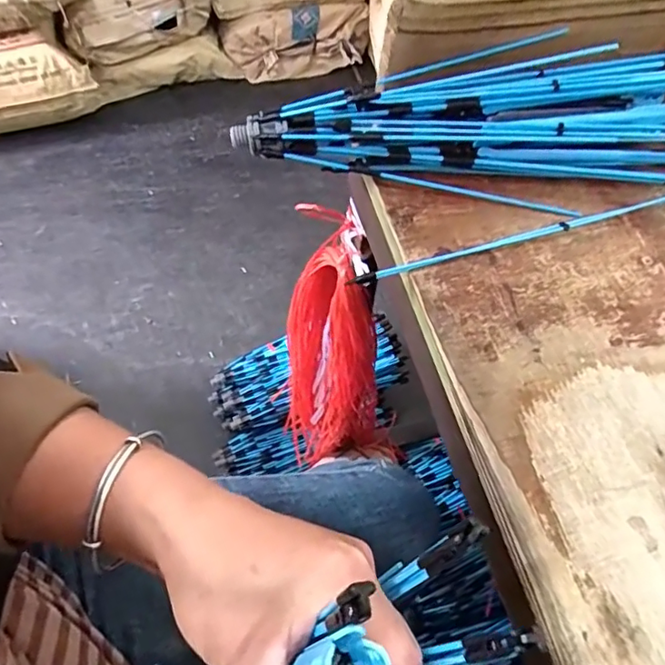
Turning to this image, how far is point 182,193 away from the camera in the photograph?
1.502 meters

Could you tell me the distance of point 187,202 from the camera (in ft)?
4.877

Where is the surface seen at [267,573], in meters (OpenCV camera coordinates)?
(-0.023, 0.087, 0.198)

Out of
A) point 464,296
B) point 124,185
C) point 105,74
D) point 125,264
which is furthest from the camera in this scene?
point 105,74

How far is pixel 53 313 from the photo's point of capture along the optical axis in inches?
52.79

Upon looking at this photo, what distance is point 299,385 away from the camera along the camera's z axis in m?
0.716

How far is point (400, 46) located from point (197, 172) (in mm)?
1333

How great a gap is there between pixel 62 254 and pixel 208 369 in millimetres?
558

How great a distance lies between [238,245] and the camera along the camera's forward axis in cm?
140.0

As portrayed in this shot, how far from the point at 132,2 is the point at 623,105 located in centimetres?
161.1

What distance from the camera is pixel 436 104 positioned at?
34.4 centimetres

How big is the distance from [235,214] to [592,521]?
1314 millimetres

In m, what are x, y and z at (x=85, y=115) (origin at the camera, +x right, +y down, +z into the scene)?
(-0.751, -0.659, 1.670)

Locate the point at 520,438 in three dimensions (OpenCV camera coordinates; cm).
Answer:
(9.4, 5.3, 27.6)

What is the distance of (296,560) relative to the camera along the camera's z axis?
0.201 m

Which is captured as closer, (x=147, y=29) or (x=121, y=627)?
(x=121, y=627)

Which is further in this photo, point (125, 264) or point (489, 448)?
point (125, 264)

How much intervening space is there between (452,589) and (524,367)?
0.496m

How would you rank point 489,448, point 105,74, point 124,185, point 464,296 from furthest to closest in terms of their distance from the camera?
point 105,74, point 124,185, point 464,296, point 489,448

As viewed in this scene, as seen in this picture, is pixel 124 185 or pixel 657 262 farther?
pixel 124 185

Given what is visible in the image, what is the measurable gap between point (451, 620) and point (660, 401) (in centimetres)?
52.6

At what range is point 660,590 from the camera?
242mm

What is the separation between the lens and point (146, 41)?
5.328 ft
